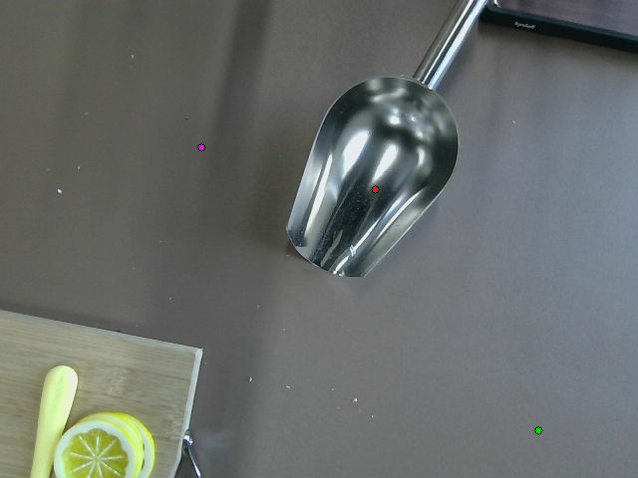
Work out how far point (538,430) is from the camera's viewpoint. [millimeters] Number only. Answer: 348
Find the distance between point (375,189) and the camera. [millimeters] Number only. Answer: 332
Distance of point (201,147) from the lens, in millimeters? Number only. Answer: 357
